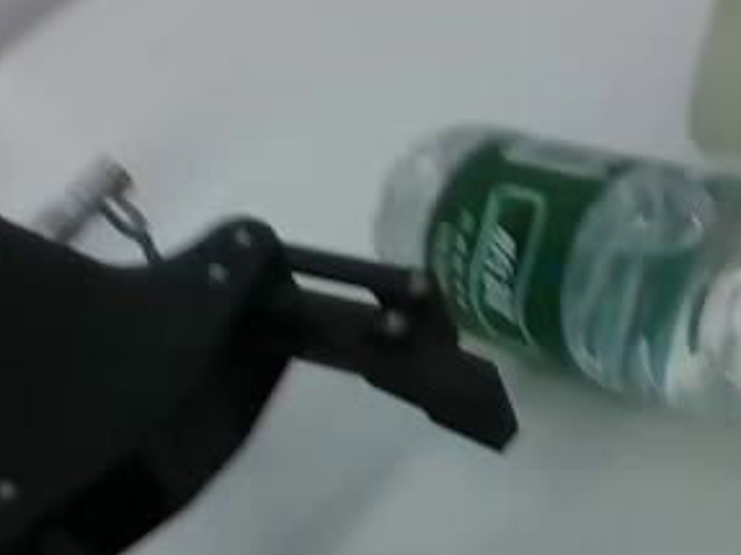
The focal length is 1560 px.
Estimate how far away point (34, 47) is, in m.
0.764
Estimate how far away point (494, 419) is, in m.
0.347
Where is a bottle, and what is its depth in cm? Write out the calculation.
Pixel: (662, 280)
Opposite edges: (672, 408), (716, 177)
Apparent size = sqrt((716 - 672)**2 + (408 - 177)**2) = 235 px
Physical size ~ 5.6 cm
Distance = focal length * physical size / apparent size = 1560 * 5.6 / 235 = 37.2 cm
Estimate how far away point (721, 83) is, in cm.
40.5
